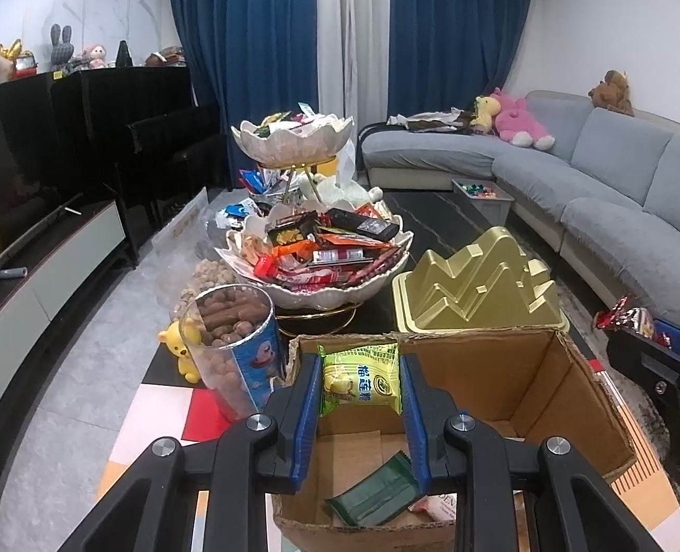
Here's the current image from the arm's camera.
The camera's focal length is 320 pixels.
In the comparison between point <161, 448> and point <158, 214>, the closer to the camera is point <161, 448>.
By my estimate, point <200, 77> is 2.04 m from the camera.
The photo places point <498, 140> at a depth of 1.84 m.
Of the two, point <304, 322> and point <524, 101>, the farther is point <524, 101>.
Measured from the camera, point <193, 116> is 1.79 m away.
